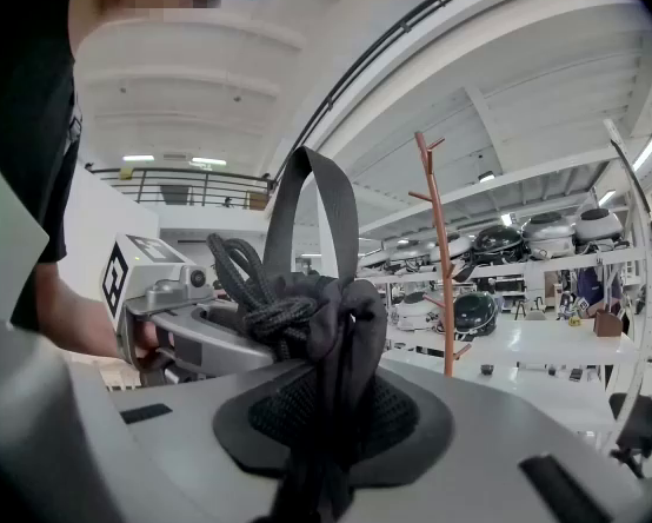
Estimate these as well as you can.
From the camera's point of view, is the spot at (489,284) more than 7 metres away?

nope

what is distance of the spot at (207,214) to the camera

3.53 metres

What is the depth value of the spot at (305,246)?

4.40 metres

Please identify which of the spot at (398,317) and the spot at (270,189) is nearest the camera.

the spot at (398,317)

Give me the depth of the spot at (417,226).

1.55 metres

